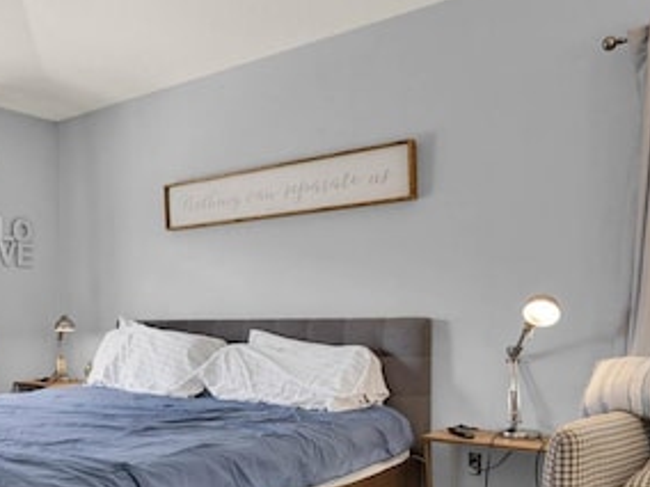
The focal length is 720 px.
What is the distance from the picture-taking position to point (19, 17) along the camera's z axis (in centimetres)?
389

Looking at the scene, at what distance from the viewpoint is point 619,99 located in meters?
3.18

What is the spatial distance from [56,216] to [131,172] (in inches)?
32.0

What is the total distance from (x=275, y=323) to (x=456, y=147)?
1.28m

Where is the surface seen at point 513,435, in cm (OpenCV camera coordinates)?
(76, 80, 301)

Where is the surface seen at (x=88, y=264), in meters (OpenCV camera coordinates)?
(-1.68, 0.14, 4.92)

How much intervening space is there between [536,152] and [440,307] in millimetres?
792

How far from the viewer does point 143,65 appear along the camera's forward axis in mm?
4302

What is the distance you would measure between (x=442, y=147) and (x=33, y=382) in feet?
9.80

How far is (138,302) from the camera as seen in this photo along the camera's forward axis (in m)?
4.61

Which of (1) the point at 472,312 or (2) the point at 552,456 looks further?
(1) the point at 472,312

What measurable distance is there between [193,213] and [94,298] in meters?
1.11

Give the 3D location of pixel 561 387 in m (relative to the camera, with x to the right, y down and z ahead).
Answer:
(0.99, 0.63, 3.17)

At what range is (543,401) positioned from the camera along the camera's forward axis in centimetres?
321

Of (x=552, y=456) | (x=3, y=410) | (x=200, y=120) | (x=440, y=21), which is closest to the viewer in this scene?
(x=552, y=456)

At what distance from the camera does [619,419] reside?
244cm

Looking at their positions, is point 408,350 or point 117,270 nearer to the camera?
point 408,350

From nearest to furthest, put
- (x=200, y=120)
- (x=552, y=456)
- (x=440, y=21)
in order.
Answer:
(x=552, y=456) → (x=440, y=21) → (x=200, y=120)

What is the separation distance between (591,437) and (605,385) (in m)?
0.44

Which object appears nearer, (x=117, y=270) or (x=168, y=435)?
(x=168, y=435)

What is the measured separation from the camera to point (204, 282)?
431 cm

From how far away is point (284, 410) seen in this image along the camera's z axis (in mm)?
3103

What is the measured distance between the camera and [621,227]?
312cm
